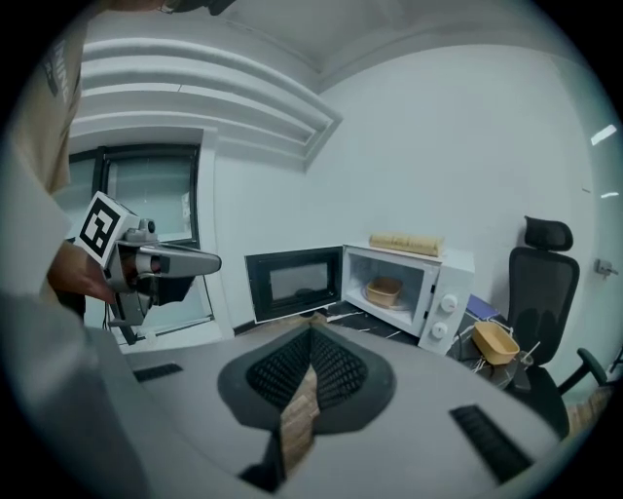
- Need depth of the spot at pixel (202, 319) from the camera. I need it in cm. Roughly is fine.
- about 122 centimetres
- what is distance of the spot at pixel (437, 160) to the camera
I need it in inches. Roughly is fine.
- about 26 inches
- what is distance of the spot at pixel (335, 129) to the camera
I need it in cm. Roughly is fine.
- about 113 centimetres
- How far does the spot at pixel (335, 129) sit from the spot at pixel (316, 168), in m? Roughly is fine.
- about 0.41 metres
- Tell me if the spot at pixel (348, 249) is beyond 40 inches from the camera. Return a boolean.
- false
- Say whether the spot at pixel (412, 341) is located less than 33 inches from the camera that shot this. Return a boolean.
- true
